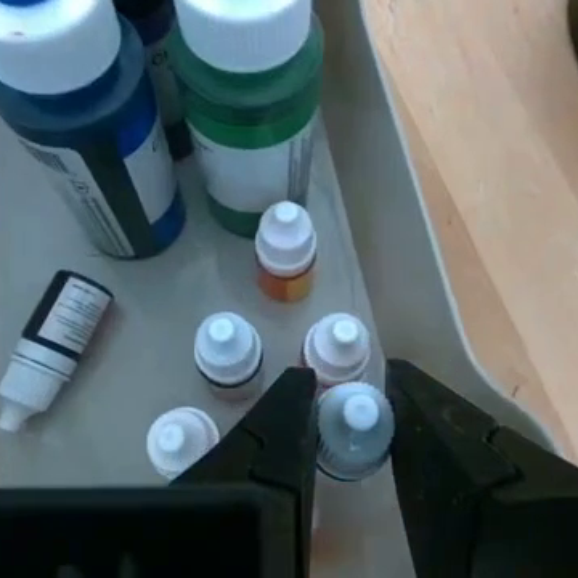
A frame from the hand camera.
**In a horizontally mirrored copy of this shot, the white-capped bottle at (185, 431) sits on which side of the white cap at (45, 42), left or right?
A. left B. right**
A.

**If the photo were a map with north at the top, would the white-capped bottle at (185, 431) be south of the white cap at (45, 42)?
A. no B. yes**
B.

**If motion from the white-capped bottle at (185, 431)'s position to the white cap at (45, 42)'s position continued one more equal step, would it end up to the left or right of the white cap at (45, 42)?
A. left B. right**
A.

**Which direction should the small bottle at (74, 304) be pushed, away from the camera or toward the camera, so it ends up the same distance from the lens as the white cap at (45, 42)?
A. away from the camera B. toward the camera**
B.

**If you kept only the pixel columns with index below width / 2, would the small bottle at (74, 304) still be visible?
A. yes B. no**
A.

**If a horizontal line sweeps up the photo from its bottom edge, which would it touch first, the small bottle at (74, 304) or the white-capped bottle at (185, 431)?
A. the white-capped bottle B. the small bottle**
A.

